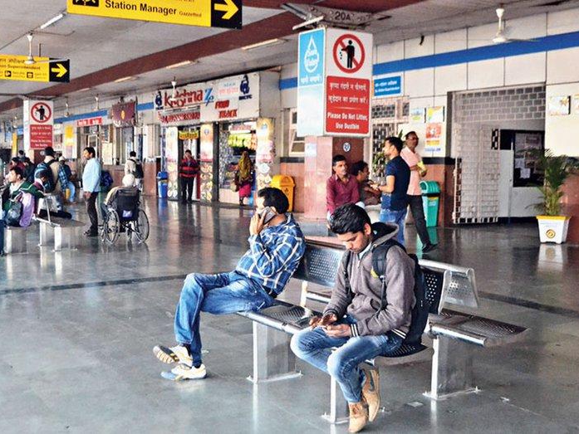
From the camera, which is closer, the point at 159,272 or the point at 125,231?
the point at 159,272

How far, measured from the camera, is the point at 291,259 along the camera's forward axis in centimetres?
477

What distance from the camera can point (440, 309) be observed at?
14.0 feet

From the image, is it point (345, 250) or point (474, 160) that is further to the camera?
point (474, 160)

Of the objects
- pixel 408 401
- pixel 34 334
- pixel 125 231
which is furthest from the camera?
pixel 125 231

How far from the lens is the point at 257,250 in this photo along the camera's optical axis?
4.75 m

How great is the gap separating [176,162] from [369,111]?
13808 millimetres

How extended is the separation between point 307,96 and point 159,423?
23.9 feet

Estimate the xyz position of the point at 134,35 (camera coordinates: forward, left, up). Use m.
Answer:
(14.54, 2.94, 3.44)

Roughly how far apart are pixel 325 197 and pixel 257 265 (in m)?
7.43

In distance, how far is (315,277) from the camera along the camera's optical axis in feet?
16.4

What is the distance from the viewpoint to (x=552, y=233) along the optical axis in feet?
38.9

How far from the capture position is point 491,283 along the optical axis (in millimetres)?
8104

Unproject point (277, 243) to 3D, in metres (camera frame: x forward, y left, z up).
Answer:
(4.77, 0.07, -0.16)

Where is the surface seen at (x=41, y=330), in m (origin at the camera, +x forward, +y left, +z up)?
(5.84, 1.89, -0.86)

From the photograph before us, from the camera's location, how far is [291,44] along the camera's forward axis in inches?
590

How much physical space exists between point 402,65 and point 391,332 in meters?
12.0

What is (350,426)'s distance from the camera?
3786mm

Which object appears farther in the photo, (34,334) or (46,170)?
(46,170)

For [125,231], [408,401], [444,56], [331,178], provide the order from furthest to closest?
[444,56] → [125,231] → [331,178] → [408,401]

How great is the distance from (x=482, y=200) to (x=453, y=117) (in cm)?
180

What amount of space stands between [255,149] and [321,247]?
618 inches

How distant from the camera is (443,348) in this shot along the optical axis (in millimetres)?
4232
